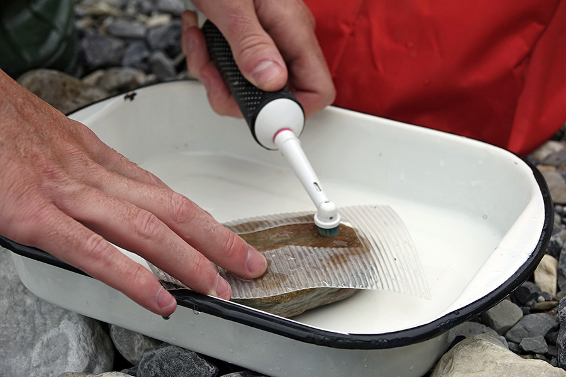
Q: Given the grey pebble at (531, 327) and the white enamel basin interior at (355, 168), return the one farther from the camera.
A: the white enamel basin interior
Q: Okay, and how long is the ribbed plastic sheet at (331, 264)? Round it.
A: 17 cm
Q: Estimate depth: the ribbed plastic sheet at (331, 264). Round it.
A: 53 cm
